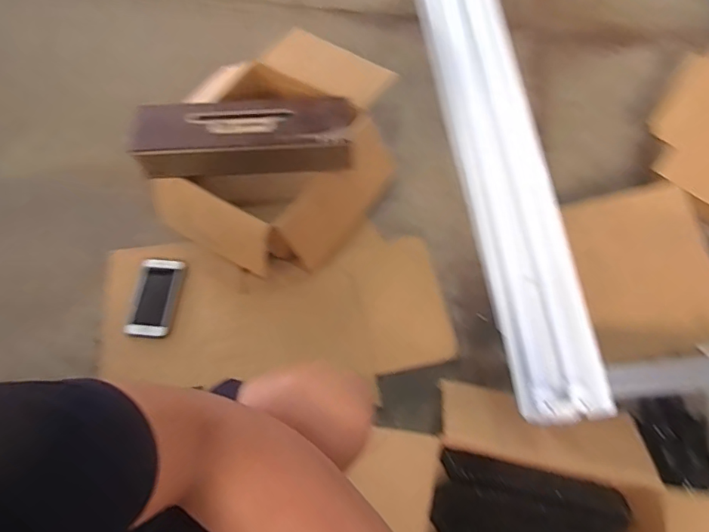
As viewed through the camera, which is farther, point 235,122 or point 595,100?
point 595,100

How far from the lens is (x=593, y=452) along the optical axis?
72.1 cm

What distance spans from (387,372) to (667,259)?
0.513m

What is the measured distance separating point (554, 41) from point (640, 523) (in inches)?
42.66

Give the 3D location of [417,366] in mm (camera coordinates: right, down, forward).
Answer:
(113, 182, 898)

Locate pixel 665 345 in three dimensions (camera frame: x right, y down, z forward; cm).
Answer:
(50.9, 13.0, 81.5)

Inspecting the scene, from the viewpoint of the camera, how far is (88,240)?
3.410 feet

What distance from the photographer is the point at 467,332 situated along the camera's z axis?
0.913 meters

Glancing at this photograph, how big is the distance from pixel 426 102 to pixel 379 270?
0.460 meters

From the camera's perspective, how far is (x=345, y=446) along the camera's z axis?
1.421 feet

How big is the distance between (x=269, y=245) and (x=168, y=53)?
76.1 centimetres

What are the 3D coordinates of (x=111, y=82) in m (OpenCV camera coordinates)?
(-0.660, -0.497, 1.353)

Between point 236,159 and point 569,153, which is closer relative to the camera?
point 236,159

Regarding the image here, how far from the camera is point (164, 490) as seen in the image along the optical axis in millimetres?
336

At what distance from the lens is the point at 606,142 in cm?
107.0

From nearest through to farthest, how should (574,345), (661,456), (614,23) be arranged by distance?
(574,345), (661,456), (614,23)

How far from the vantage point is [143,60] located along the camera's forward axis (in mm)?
1347

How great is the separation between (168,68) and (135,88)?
10.4 centimetres

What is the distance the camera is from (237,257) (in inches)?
38.45

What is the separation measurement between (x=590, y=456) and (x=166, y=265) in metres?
0.810

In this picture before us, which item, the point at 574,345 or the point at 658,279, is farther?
the point at 658,279

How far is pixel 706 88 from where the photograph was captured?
1008 millimetres

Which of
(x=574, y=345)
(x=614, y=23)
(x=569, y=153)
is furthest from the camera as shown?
(x=614, y=23)
